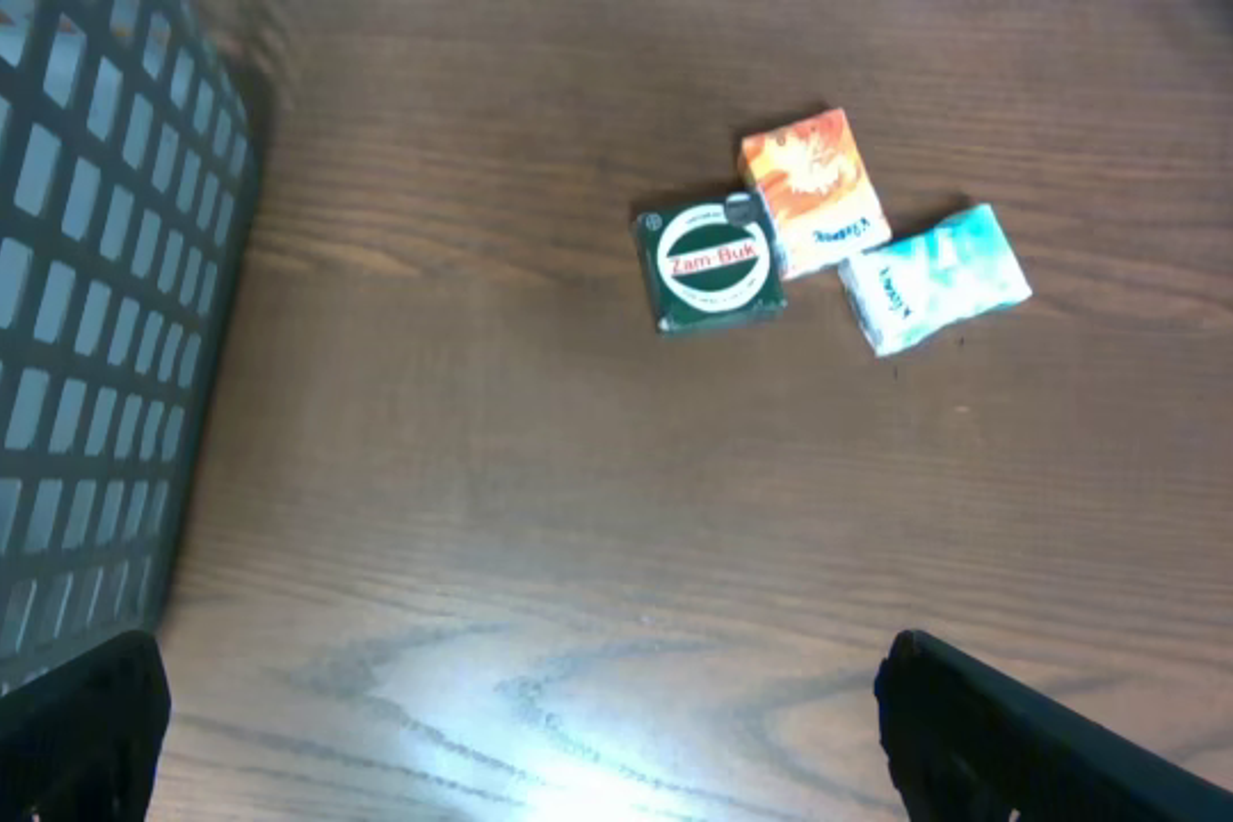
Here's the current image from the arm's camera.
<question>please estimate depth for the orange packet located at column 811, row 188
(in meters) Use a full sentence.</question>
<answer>The orange packet located at column 811, row 188 appears at a camera distance of 0.370m.</answer>
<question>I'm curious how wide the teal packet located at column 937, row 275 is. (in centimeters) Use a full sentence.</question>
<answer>The width of the teal packet located at column 937, row 275 is 4.6cm.</answer>
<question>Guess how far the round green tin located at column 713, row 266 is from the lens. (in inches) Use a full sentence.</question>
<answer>The distance from the camera to the round green tin located at column 713, row 266 is 14.6in.</answer>
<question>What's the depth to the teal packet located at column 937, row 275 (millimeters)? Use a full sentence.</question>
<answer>The depth of the teal packet located at column 937, row 275 is 354mm.</answer>
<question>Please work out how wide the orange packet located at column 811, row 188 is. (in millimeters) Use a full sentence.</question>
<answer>Edge to edge, the orange packet located at column 811, row 188 spans 51mm.</answer>
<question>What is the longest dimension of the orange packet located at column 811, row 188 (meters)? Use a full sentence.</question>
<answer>Measured along its longest side, the orange packet located at column 811, row 188 is about 0.075m.</answer>
